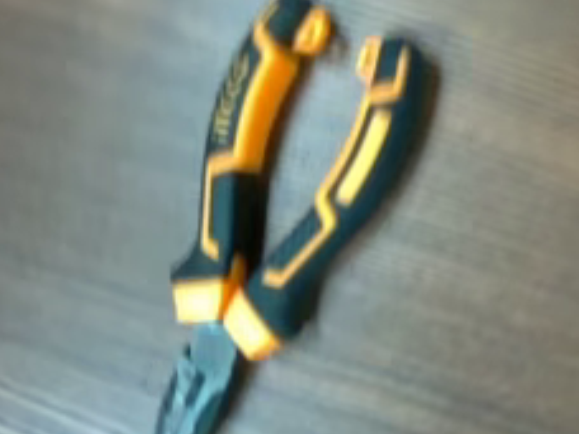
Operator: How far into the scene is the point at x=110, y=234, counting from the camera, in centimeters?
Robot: The point at x=110, y=234 sits 27.8 centimetres from the camera.
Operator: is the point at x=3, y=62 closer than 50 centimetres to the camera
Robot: yes
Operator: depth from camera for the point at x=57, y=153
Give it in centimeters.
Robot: The camera's distance to the point at x=57, y=153 comes out to 28.4 centimetres.
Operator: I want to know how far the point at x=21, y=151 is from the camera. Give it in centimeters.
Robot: Judging by eye, the point at x=21, y=151 is 28.7 centimetres from the camera.
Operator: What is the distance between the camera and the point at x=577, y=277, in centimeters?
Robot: The estimated depth of the point at x=577, y=277 from the camera is 23.6 centimetres.
